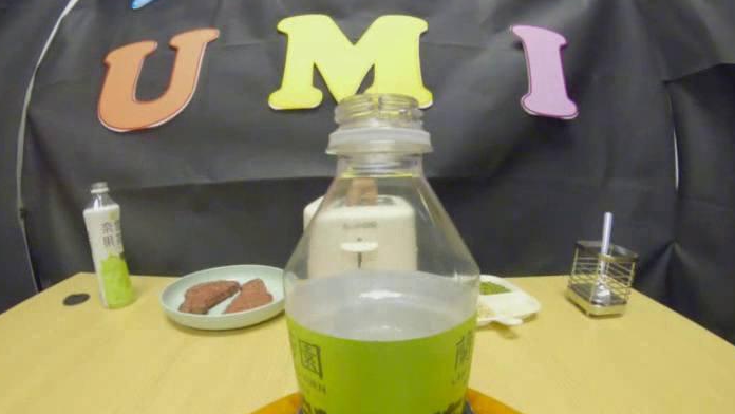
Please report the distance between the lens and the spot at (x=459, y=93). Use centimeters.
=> About 67.8 centimeters
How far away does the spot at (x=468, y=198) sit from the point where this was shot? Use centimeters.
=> About 68.5 centimeters
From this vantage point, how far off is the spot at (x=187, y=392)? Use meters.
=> About 0.216 meters
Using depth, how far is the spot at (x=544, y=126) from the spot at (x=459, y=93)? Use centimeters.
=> About 21.4 centimeters
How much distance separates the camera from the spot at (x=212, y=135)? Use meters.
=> About 0.640 meters
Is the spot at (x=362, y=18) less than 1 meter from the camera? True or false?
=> True
